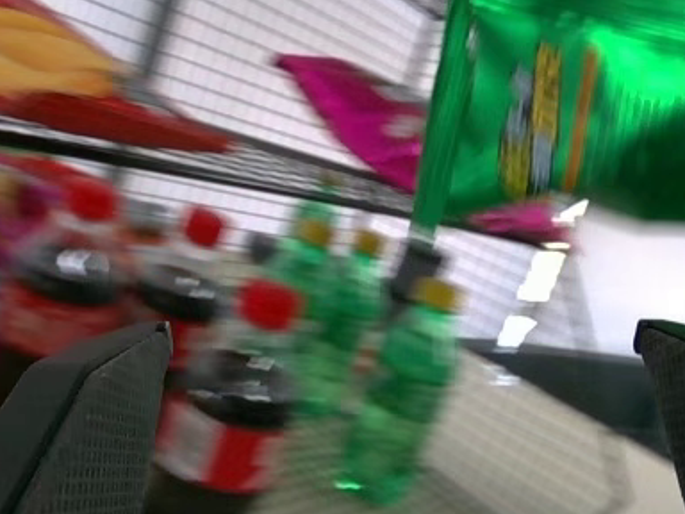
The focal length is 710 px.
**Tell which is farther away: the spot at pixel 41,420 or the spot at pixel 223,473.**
the spot at pixel 223,473

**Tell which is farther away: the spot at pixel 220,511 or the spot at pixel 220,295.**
the spot at pixel 220,295

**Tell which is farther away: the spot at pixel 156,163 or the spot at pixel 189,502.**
the spot at pixel 189,502

